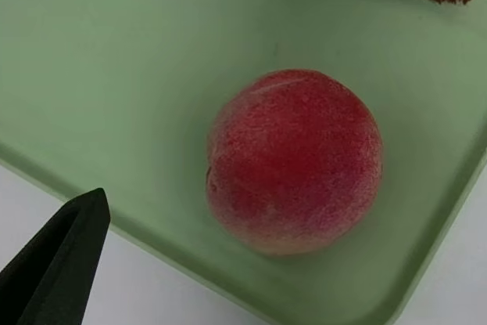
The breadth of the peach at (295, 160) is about 6.5 cm.
